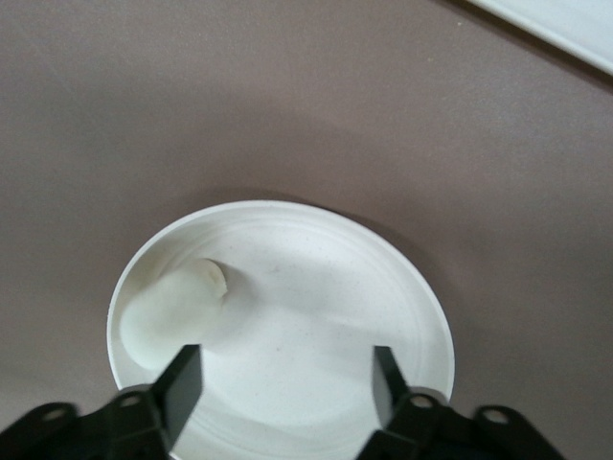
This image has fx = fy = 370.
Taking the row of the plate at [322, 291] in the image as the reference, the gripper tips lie below it.
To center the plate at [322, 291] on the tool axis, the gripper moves 0.7 inches to the right and 1.0 inches up.
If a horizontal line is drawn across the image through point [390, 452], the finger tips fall above it.
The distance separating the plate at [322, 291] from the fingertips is 2.4 inches.
